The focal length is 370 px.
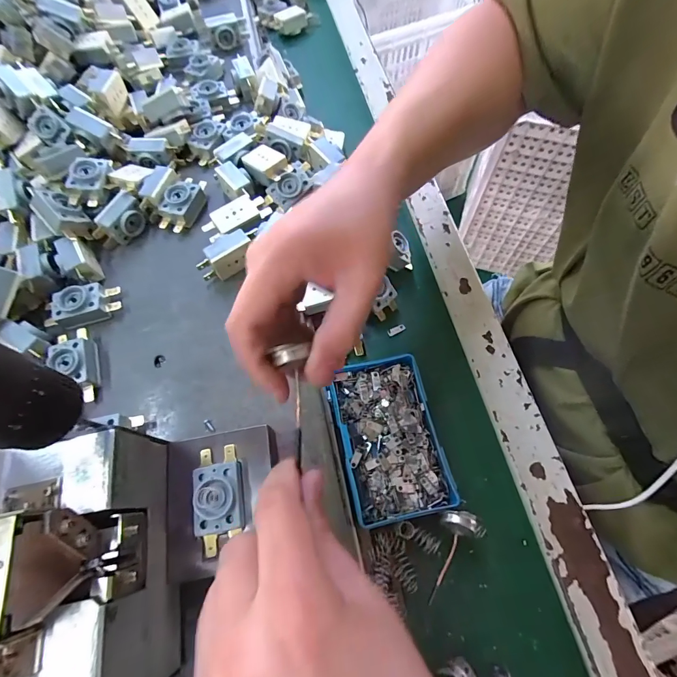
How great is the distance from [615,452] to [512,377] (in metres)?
0.090

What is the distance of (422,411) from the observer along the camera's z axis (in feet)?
0.918

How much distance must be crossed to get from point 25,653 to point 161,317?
0.217 metres

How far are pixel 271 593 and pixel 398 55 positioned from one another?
1.000 meters

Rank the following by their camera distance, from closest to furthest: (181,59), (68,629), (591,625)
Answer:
(68,629) < (591,625) < (181,59)

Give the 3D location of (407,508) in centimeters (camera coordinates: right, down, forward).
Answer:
(4.9, 12.0, 26.0)

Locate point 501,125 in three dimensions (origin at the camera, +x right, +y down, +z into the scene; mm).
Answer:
(128, -168, 290)

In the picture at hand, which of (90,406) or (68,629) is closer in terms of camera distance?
(68,629)

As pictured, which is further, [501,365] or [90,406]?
[501,365]

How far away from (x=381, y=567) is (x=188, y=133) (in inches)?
16.33

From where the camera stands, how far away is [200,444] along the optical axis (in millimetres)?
241

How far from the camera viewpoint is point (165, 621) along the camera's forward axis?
201 mm

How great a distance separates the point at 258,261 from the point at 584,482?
30.9 cm

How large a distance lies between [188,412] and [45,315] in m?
0.159

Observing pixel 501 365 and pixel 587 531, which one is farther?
pixel 501 365

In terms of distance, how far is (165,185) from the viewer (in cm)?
33.6

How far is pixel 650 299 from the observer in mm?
228

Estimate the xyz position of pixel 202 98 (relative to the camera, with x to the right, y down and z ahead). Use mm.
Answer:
(-143, -253, 387)

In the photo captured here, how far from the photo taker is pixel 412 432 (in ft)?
0.926

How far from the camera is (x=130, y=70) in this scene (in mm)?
384

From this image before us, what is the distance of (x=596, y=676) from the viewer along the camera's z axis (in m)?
0.227

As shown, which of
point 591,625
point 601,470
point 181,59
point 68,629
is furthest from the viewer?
point 181,59

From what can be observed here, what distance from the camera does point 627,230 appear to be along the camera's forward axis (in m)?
0.234
